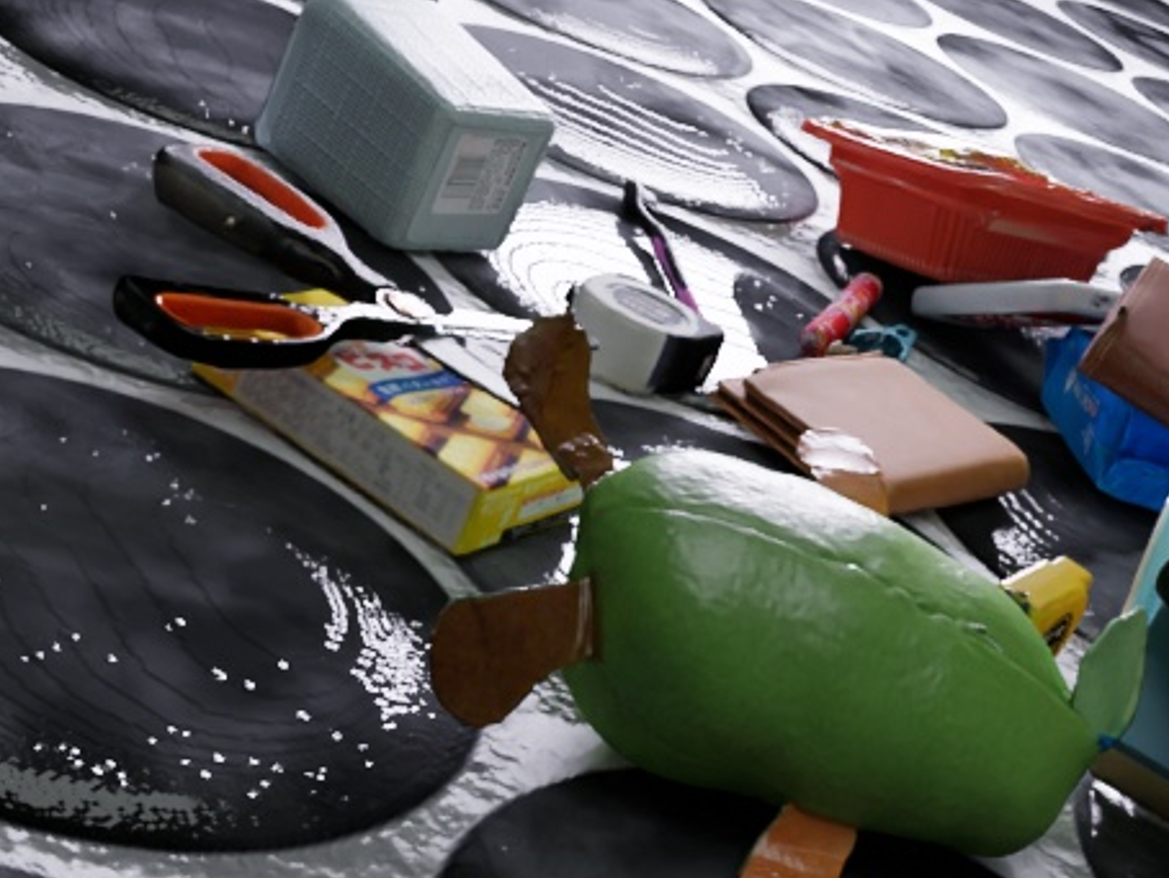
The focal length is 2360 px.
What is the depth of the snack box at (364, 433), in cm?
90.1
